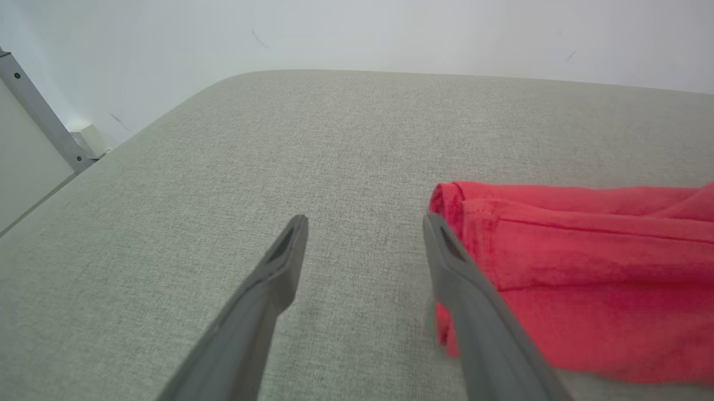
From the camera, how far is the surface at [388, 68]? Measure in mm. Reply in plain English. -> The camera is separated from the surface at [388, 68] by 560 mm.
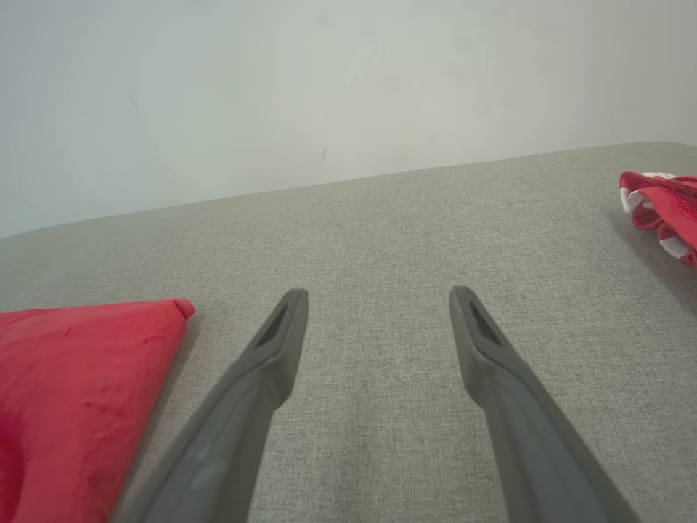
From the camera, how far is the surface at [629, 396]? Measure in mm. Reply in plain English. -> The camera is separated from the surface at [629, 396] by 142 mm.
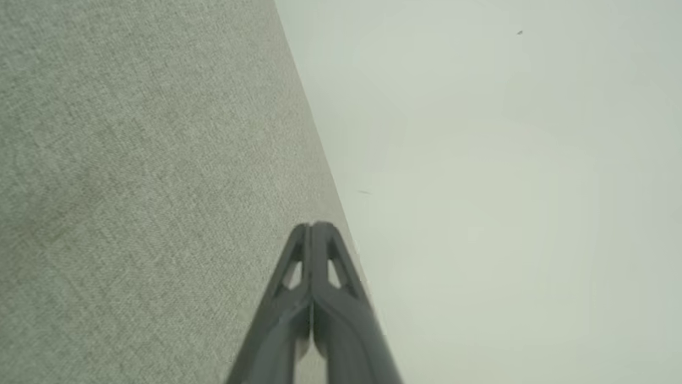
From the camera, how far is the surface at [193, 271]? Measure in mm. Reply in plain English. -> The camera is separated from the surface at [193, 271] by 224 mm.
